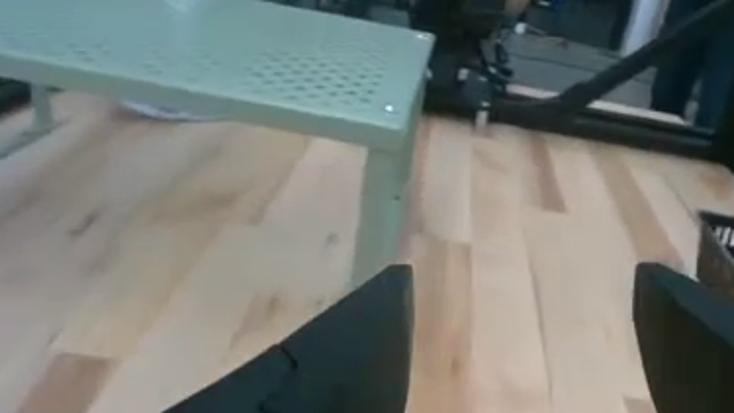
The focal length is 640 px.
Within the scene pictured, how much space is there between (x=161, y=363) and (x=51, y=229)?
0.149 metres

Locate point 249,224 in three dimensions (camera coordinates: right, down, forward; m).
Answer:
(-0.081, 0.012, 0.470)

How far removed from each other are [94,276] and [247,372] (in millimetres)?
358

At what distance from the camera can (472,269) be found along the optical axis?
451 millimetres

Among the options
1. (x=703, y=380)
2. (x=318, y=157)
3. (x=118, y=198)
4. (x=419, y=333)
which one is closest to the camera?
(x=703, y=380)

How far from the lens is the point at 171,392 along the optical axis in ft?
1.065

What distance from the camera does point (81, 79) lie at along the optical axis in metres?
0.305

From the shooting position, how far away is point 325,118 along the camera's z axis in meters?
0.297

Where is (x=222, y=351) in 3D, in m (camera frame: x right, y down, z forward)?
(-0.074, 0.075, 0.352)

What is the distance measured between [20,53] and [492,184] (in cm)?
39.0

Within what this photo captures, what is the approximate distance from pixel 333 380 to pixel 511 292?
37.7cm

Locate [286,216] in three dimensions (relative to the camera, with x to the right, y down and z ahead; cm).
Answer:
(-5.7, 0.7, 48.7)

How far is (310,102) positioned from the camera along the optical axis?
12.09 inches

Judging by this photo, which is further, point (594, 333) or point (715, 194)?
point (715, 194)

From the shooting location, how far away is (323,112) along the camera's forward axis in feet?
0.975

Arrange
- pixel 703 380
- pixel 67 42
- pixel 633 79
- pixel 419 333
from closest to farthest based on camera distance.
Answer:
pixel 703 380
pixel 67 42
pixel 419 333
pixel 633 79

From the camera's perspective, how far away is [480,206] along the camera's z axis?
539 millimetres

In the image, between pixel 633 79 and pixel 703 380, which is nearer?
pixel 703 380

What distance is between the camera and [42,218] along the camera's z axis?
1.470 feet

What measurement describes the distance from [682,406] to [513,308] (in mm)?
337

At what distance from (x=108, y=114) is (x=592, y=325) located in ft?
1.520

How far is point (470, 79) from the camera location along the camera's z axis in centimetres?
73.2

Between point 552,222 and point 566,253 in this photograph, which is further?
point 552,222
